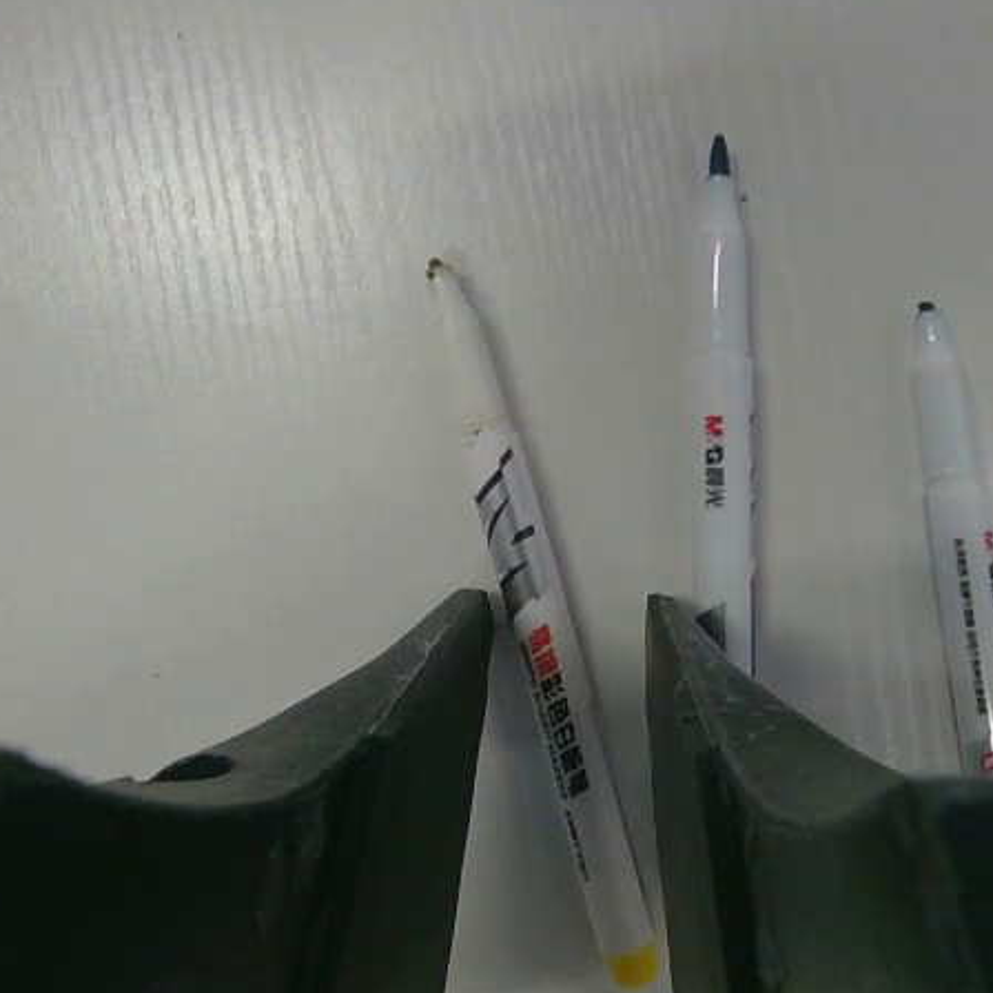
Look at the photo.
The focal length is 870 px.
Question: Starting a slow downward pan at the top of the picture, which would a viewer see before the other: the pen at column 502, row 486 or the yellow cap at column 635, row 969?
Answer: The pen.

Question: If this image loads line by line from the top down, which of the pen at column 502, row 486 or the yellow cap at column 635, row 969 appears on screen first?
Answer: The pen.

